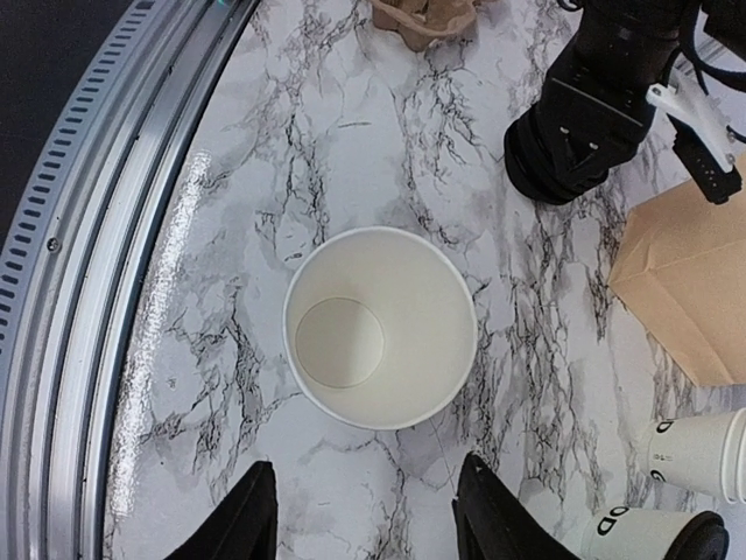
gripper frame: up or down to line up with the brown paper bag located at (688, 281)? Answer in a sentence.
For pointing at the brown paper bag located at (688, 281), the required vertical shift in the gripper's frame is down.
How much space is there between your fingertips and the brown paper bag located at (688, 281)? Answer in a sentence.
From the fingertips, the distance to the brown paper bag located at (688, 281) comes to 33.2 cm.
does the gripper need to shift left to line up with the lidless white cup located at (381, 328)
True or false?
False
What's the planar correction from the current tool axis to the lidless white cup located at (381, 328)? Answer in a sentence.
The in-plane displacement from the gripper axis to the lidless white cup located at (381, 328) amounts to 1.2 cm to the right and 6.7 cm down.
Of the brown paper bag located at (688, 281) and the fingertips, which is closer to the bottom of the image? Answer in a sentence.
The fingertips are closer to the bottom edge than the brown paper bag located at (688, 281).
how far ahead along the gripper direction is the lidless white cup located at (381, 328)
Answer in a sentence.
Along the gripper's pointing direction, the lidless white cup located at (381, 328) lies ahead of the fingertips by 17.4 cm.
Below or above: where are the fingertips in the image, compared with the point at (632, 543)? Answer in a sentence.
In the image, the fingertips are above the point at (632, 543).
